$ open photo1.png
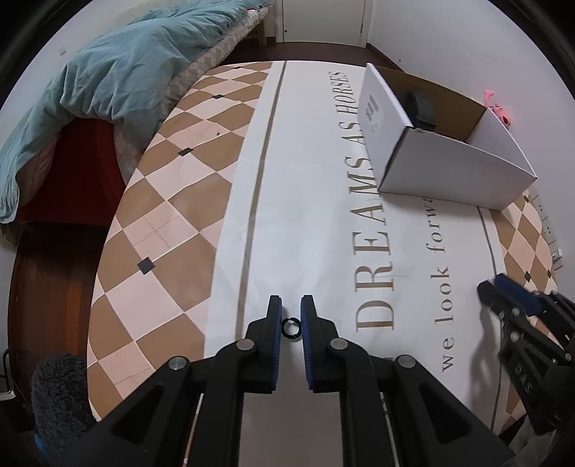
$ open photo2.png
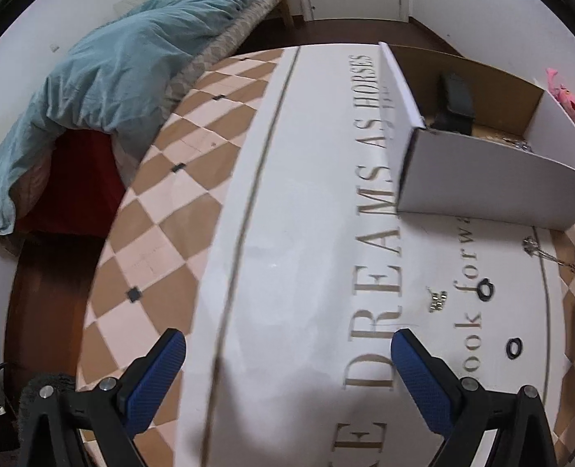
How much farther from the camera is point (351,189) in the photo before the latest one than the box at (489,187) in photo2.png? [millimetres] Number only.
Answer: 62
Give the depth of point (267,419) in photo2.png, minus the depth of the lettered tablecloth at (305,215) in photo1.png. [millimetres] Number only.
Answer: -52
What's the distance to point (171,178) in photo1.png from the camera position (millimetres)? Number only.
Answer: 181
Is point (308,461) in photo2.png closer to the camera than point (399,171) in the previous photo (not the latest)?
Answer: Yes
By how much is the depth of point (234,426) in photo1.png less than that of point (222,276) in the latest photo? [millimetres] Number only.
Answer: 115
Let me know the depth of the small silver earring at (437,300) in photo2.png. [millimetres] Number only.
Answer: 124
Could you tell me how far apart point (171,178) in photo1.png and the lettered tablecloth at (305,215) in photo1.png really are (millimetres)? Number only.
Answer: 133
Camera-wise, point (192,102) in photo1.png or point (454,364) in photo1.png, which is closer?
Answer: point (454,364) in photo1.png
